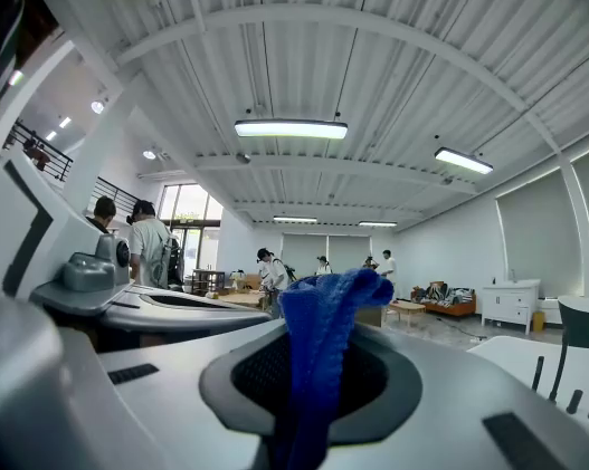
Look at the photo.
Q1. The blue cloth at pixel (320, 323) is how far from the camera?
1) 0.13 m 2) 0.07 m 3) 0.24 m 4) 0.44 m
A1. 2

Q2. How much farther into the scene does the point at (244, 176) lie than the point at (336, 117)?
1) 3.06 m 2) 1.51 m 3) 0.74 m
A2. 2

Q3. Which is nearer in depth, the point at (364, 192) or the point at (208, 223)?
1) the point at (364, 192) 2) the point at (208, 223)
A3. 1

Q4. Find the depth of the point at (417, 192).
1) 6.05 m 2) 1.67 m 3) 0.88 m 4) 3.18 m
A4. 4

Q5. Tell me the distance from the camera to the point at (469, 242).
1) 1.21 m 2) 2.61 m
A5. 2

